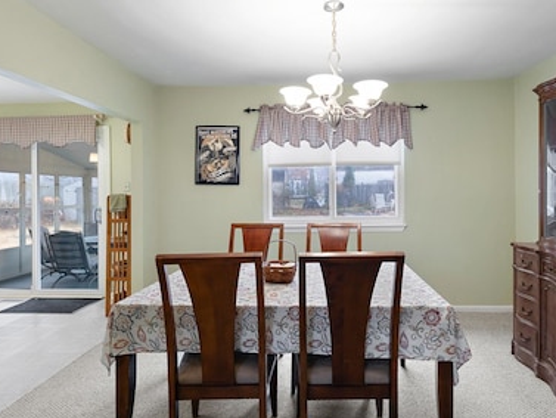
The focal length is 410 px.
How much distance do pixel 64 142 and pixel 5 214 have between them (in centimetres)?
133

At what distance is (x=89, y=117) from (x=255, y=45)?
2715 mm

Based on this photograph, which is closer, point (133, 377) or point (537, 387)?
point (133, 377)

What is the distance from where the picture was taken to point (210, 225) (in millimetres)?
4608

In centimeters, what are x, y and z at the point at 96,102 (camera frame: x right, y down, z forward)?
(-149, -88, 355)

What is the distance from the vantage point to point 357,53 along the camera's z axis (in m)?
3.46

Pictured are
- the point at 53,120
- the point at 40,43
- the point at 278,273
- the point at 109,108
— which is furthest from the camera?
the point at 53,120

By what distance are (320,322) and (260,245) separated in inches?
61.3

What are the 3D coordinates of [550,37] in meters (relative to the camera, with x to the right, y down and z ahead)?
(2.12, -1.33, 3.05)

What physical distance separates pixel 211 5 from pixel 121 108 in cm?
168

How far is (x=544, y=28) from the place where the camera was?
2877 millimetres

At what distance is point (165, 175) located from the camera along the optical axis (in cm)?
466

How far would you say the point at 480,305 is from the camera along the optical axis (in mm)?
4262

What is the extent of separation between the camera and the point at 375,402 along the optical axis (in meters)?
2.49

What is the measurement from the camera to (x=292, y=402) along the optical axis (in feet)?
8.29

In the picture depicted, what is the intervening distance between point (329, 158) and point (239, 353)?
289cm

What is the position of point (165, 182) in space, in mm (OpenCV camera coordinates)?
(-1217, -294, 4661)

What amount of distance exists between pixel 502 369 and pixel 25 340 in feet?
13.0

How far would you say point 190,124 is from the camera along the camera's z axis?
15.1 feet

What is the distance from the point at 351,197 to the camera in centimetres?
448

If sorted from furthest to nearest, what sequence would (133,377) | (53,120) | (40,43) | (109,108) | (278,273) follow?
(53,120) > (109,108) > (40,43) > (278,273) > (133,377)

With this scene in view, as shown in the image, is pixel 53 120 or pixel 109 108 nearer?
pixel 109 108

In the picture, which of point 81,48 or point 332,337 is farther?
point 81,48
